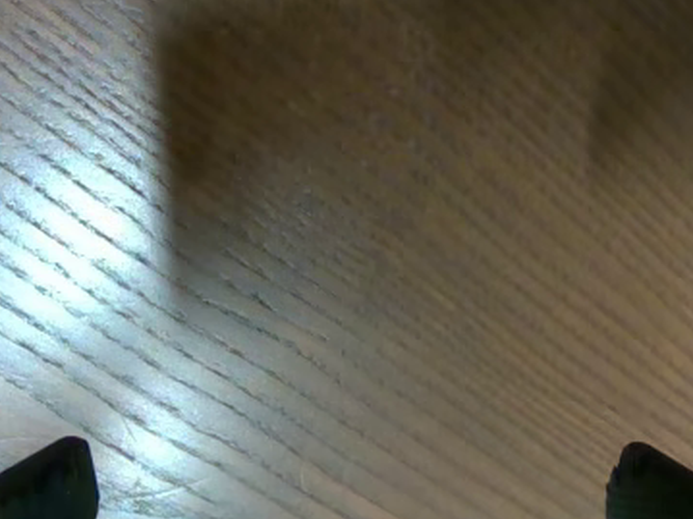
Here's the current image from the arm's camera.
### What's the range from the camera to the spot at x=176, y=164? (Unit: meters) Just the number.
0.129

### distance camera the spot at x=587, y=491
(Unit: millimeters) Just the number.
173

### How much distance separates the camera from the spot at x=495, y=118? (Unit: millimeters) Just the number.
133

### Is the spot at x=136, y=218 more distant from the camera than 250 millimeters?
No

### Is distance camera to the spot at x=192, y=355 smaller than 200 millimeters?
Yes

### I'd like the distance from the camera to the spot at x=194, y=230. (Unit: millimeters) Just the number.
134

